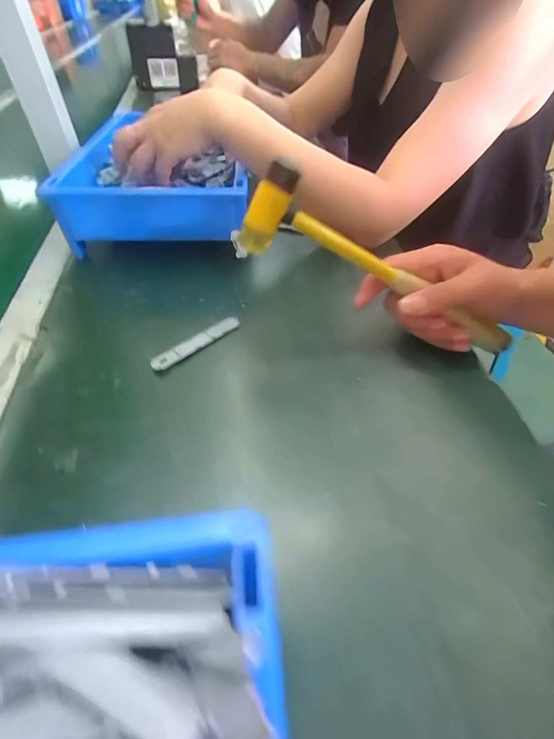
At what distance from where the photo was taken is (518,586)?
21.9cm

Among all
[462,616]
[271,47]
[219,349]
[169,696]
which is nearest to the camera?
[169,696]

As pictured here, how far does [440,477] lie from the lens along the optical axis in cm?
26.8

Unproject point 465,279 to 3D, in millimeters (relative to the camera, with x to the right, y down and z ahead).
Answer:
(151, -72, 298)

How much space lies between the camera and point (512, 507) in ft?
0.820

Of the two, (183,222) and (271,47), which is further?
(271,47)

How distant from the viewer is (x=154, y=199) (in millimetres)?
381

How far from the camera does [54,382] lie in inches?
12.13

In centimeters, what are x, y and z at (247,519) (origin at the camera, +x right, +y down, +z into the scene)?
(-1.2, 6.3, 15.7)

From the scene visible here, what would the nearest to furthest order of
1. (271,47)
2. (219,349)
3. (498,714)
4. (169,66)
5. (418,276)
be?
(498,714) → (418,276) → (219,349) → (169,66) → (271,47)

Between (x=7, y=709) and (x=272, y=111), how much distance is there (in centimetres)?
77.0

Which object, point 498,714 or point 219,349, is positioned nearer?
point 498,714

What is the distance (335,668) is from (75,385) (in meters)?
0.270

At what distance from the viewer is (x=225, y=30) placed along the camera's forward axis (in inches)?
45.83

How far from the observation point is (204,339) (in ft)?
1.146

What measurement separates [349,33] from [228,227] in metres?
0.520

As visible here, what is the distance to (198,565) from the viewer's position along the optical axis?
155 millimetres

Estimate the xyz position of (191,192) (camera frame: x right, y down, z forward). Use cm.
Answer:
(-8.6, -17.8, 37.6)

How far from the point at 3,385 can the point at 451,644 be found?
0.369 metres

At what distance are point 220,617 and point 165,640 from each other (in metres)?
0.019

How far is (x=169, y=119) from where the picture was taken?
388mm

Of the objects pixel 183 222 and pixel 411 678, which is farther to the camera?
pixel 183 222

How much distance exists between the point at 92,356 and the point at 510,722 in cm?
35.9
